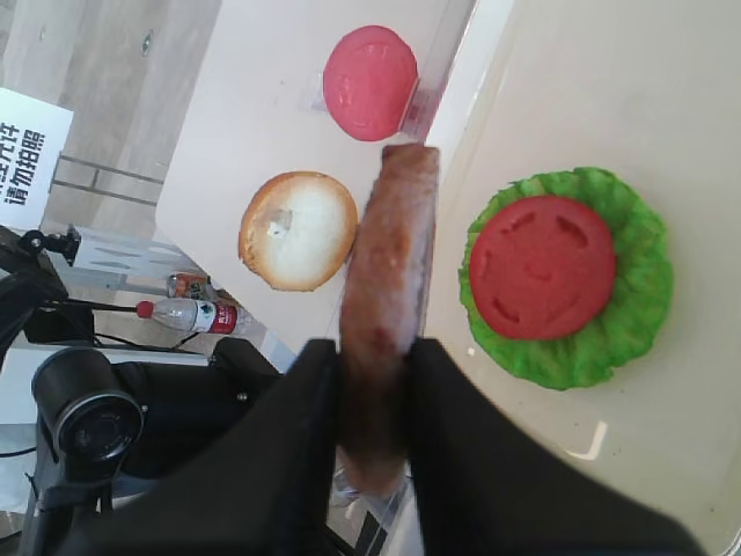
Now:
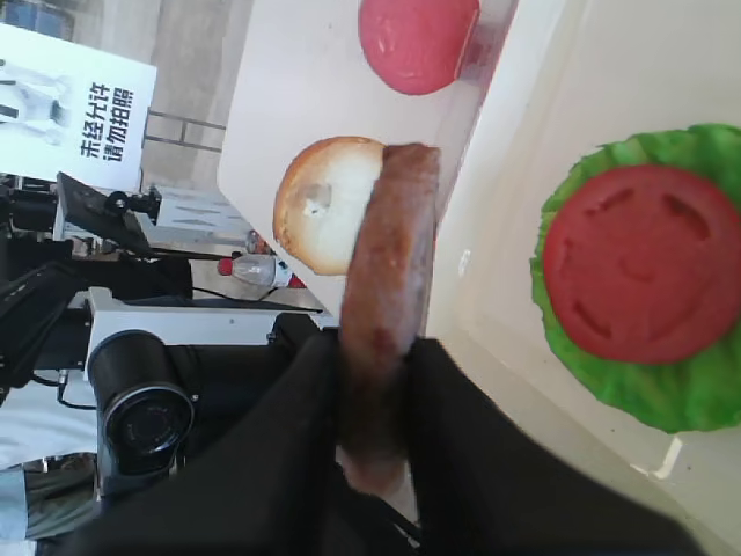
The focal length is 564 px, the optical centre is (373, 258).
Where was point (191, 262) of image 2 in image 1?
[94, 312]
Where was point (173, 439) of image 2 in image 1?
[122, 447]
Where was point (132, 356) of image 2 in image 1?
[82, 369]
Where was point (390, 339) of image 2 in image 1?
moved
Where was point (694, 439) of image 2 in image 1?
[580, 402]
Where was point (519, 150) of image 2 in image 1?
[448, 188]
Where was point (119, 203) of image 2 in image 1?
[35, 242]
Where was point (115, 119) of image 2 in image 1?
[22, 162]
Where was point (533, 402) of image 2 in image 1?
hidden
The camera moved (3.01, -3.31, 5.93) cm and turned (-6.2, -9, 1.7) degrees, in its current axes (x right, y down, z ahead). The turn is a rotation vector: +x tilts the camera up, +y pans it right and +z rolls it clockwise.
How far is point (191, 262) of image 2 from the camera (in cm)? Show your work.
Match in image 1: (94, 312)
Lens distortion: small
Without the rotation = (94, 312) rotated by (6.2, 9, -1.7) degrees = (199, 256)
Shift in x = 199 − 191 = 8 px, too small to triangulate
Depth by eye ≈ 260.7 cm
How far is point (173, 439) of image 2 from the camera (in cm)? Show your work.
Match in image 1: (122, 447)
Lens distortion: small
Without the rotation = (122, 447) rotated by (6.2, 9, -1.7) degrees = (232, 379)
Shift in y = 379 − 439 = -60 px
Pixels from centre = 379 − 258 = 121 px
Depth = (focal length × move down − pixels from centre × move ahead) / shift = (564 × (-3.31) − 121 × 5.93) / (-60) = (-1866.84 − 717.53) / (-60) = -2584.37 / (-60) = 43.1 cm
